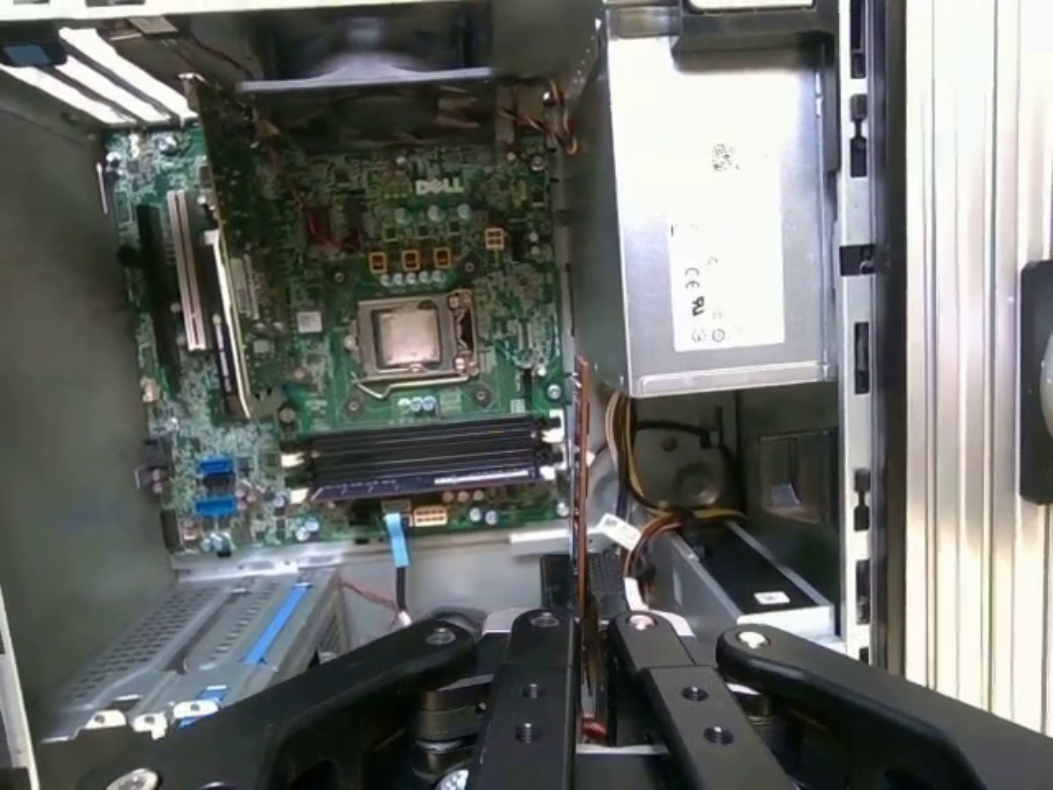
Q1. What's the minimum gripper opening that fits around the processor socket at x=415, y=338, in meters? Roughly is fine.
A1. That'd be about 0.05 meters.

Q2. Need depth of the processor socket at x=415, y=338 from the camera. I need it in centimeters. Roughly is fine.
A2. That's 37 centimeters.

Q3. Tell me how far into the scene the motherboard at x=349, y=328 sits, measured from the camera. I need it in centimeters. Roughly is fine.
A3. Roughly 37 centimeters from the viewpoint.

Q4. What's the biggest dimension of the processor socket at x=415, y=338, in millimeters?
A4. It measures roughly 66 millimeters.

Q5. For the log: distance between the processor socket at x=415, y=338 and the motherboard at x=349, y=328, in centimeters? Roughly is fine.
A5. approx 4 centimeters

